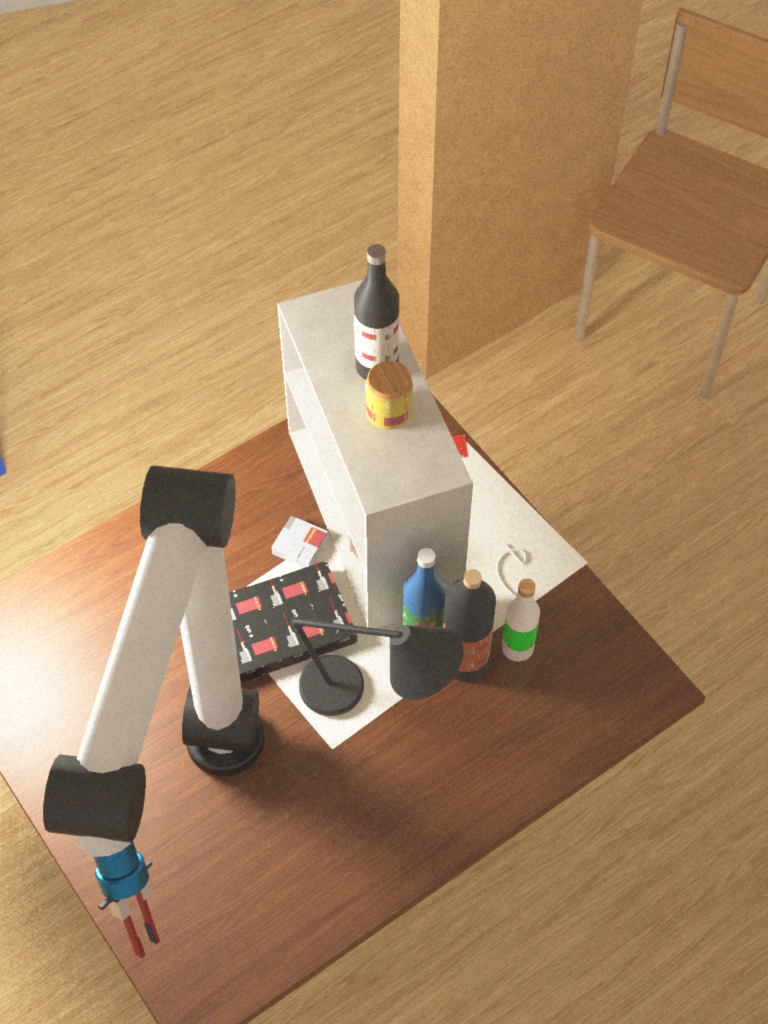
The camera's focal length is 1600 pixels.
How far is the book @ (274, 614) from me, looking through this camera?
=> 9.8 feet from the camera.
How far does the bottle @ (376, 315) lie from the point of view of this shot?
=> It's about 8.7 feet away.
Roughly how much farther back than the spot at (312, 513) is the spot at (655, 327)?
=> Roughly 4.3 feet.
